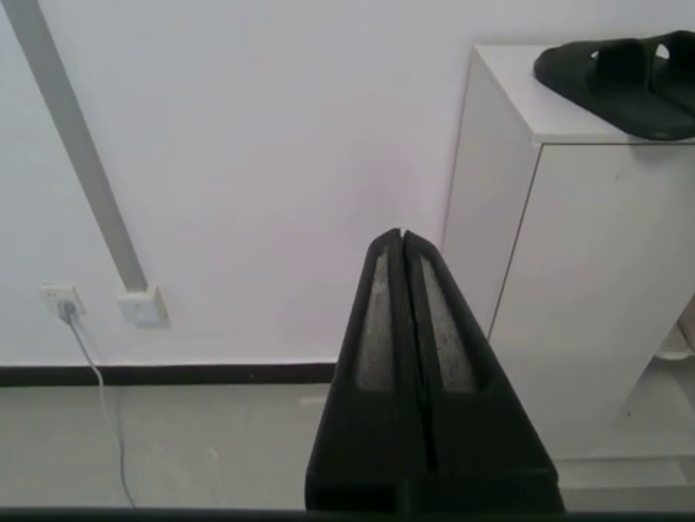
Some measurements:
The distance between the camera and the spot at (617, 210) comes out to 43.3 centimetres.
The distance between the camera and the spot at (136, 335) comes out to 88.8 centimetres.
The distance between the camera and the spot at (280, 113) comes out to 63.2 centimetres.
The distance between the camera and the spot at (45, 202) comes out to 70.4 centimetres.
The distance between the camera and the spot at (655, 112) comes out to 38.8 centimetres.
The distance between the camera and the spot at (272, 487) comes out to 85.0 centimetres.
From where the picture was taken, the spot at (636, 463) is about 89.2 centimetres away.
